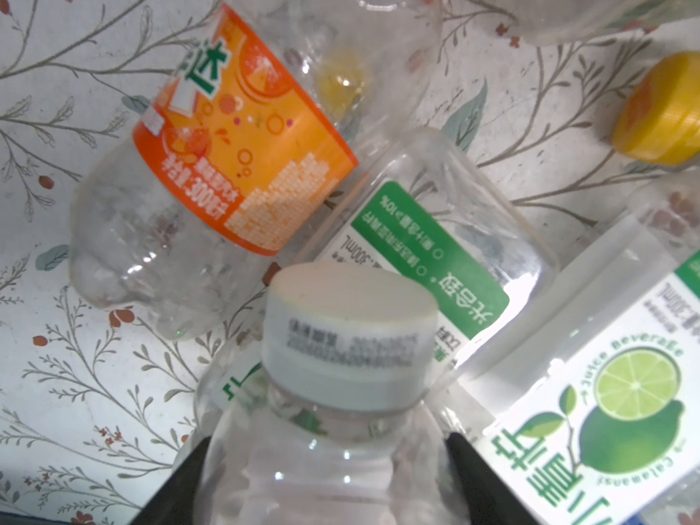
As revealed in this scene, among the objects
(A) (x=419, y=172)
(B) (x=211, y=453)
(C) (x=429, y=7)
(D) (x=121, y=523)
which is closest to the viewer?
(B) (x=211, y=453)

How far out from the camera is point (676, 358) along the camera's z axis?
10.0 cm

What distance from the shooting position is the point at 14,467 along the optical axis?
0.563 ft

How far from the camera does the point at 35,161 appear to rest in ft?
0.470

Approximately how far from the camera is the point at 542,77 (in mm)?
128

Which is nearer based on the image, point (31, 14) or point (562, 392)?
point (562, 392)

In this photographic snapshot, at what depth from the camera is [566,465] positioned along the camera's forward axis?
0.348 feet

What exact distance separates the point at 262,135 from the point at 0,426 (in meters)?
0.231

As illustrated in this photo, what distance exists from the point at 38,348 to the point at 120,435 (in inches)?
2.42

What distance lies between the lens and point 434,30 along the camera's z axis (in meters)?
0.127

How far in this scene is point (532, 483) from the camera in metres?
0.107

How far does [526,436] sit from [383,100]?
12.4cm

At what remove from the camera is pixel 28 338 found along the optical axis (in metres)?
0.158

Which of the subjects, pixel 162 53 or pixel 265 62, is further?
pixel 162 53

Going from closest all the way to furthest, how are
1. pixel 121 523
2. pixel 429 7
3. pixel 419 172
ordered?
pixel 419 172, pixel 429 7, pixel 121 523

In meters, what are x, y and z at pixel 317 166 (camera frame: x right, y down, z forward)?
(-0.009, -0.025, 0.091)

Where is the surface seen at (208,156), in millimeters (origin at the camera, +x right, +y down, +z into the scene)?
(-37, -26, 81)

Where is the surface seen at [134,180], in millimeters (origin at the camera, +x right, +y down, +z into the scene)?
(-60, -21, 85)

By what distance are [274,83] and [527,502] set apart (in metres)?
0.141

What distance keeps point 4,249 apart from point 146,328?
0.082 metres

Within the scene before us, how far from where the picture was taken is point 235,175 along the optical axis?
8.3 centimetres

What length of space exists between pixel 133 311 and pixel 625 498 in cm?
20.7

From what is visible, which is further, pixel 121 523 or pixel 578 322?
pixel 121 523
